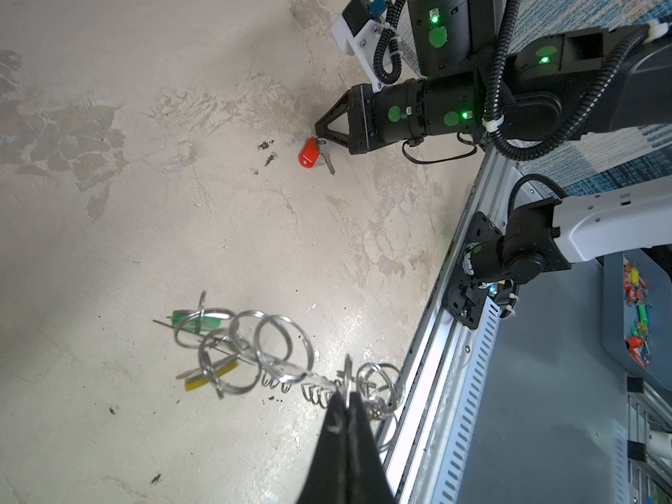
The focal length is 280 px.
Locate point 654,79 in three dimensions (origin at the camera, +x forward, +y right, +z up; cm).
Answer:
(19.2, 22.7, 11.5)

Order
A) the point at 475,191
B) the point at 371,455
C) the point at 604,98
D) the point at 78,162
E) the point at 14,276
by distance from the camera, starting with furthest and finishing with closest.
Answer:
the point at 475,191 > the point at 78,162 > the point at 14,276 > the point at 604,98 > the point at 371,455

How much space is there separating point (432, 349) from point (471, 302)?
0.333ft

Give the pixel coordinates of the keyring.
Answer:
(257,345)

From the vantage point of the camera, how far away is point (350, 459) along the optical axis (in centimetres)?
6.9

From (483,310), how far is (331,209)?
30.0 cm

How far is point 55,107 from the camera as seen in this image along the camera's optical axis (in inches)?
10.97

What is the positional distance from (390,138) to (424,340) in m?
0.26

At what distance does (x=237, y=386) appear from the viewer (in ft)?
0.95

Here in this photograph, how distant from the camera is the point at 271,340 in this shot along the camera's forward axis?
1.029 feet

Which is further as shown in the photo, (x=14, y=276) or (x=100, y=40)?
(x=100, y=40)

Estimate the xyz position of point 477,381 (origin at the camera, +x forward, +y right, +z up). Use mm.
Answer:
(424, 213, -181)

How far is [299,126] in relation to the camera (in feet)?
1.30

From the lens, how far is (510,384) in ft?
1.48

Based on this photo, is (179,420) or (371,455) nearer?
(371,455)

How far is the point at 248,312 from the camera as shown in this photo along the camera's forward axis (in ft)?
1.01

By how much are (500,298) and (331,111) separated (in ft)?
1.32

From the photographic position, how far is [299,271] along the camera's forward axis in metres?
0.35
